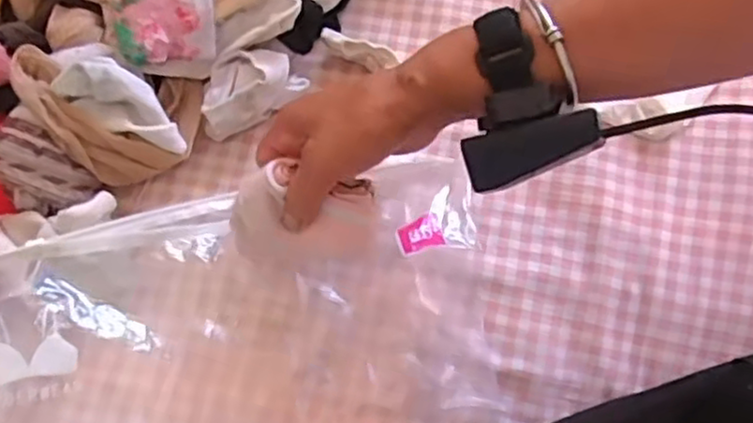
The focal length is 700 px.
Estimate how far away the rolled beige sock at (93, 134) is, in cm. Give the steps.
Edge pixels: (10, 83), (200, 123)
Physical size: about 13.6 cm
Size in the image = sqrt((200 - 10)^2 + (123 - 83)^2) = 194 px
Depth = focal length * physical size / size in the image = 700 * 13.6 / 194 = 49.1 cm
